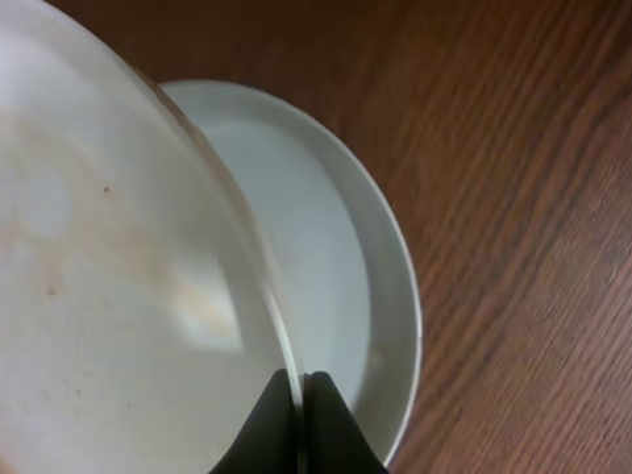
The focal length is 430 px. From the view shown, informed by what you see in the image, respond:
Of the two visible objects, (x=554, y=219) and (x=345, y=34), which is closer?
(x=554, y=219)

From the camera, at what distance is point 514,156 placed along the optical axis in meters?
0.162

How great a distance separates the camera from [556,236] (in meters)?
0.157

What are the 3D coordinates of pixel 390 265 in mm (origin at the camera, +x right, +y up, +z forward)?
(29, -11, 167)

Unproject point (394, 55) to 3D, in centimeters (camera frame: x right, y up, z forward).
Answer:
(3.2, 7.4, 17.5)

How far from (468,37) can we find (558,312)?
10.9cm

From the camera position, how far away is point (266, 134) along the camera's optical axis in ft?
0.573

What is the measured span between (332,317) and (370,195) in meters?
0.051

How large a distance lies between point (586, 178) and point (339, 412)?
13.5cm

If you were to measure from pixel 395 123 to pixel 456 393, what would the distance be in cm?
10.8

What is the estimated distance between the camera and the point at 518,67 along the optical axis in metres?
0.163

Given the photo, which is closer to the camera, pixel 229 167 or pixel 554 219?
pixel 554 219

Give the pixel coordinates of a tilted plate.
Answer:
(54, 265)

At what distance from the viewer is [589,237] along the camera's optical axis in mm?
154

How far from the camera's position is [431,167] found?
0.556 ft

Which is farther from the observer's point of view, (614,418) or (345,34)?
(345,34)

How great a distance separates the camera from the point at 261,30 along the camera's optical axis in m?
0.190

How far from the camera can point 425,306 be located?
168mm
